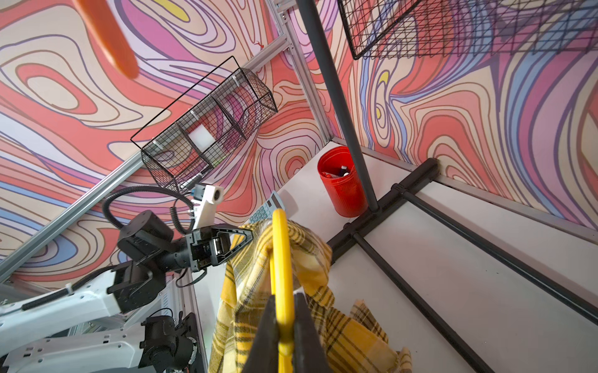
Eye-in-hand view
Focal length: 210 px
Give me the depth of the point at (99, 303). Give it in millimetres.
It's about 345 millimetres away.
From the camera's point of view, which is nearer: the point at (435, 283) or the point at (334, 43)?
It's the point at (435, 283).
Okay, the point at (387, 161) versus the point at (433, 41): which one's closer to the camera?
The point at (433, 41) is closer to the camera.
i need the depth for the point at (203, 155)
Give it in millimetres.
I'd estimate 526 millimetres.
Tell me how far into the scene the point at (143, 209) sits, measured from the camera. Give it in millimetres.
It's about 660 millimetres away.
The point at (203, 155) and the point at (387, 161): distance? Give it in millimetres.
Roughly 550 millimetres in a straight line.
